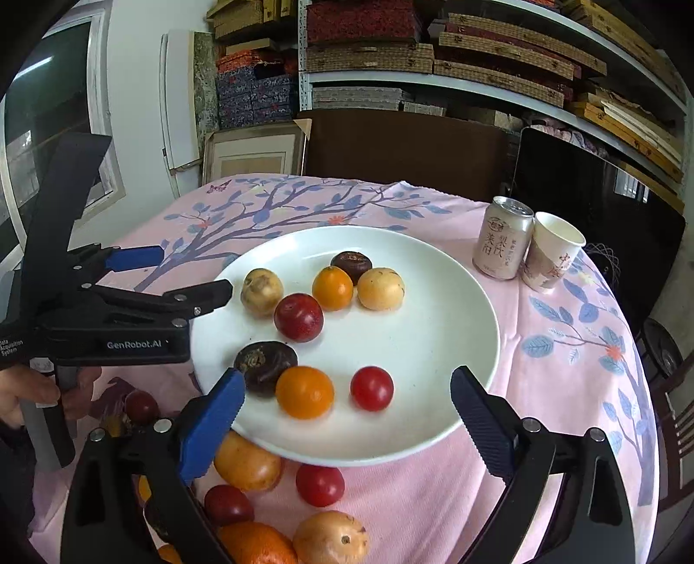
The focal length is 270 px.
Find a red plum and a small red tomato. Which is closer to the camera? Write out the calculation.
Red plum: at (298, 316), depth ≈ 19.7 cm
Small red tomato: at (372, 388), depth ≈ 16.1 cm
Comparison: 16.1 < 19.7
Answer: small red tomato
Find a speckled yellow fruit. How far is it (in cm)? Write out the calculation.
Location: (262, 291)
Opposite edges: (249, 312), (272, 271)
Size in pixels = sqrt((272 - 249)^2 + (312 - 271)^2) = 47 px
Real size ≈ 4.2 cm
Depth = focal length * real size / size in pixels = 270 * 4.2 / 47 = 24.1 cm
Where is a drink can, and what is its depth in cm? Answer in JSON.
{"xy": [502, 237], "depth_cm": 26.4}
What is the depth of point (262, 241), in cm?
35.8
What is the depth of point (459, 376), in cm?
10.3
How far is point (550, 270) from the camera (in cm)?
24.9
